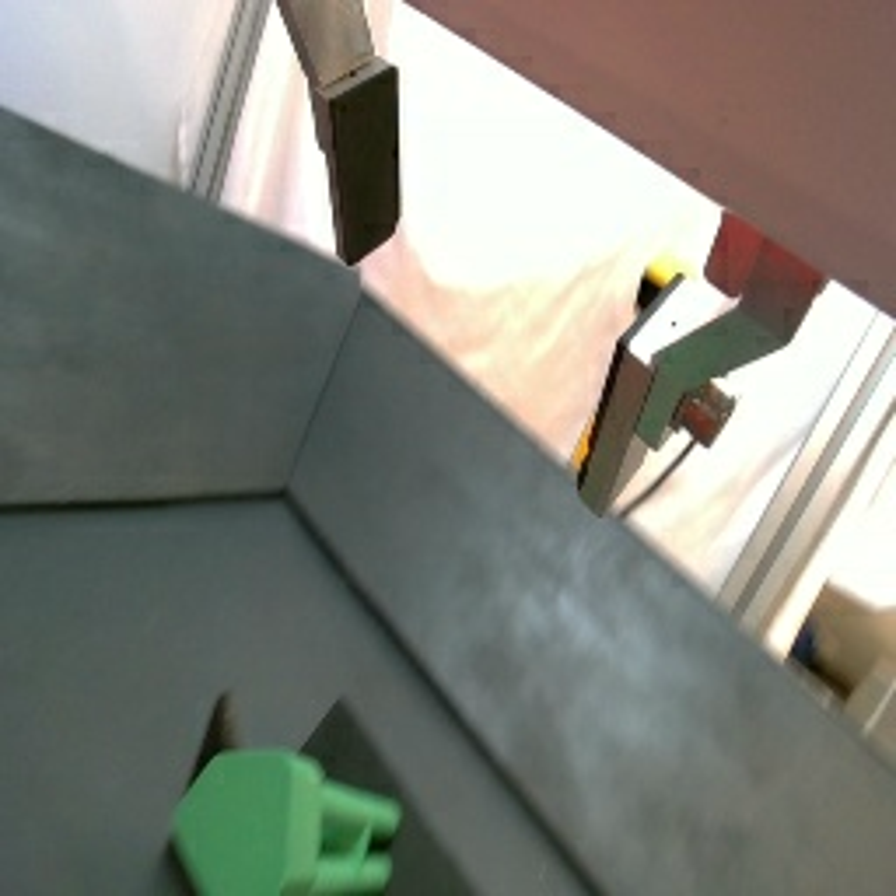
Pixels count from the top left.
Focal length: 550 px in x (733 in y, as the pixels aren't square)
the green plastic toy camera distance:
16.9 centimeters.
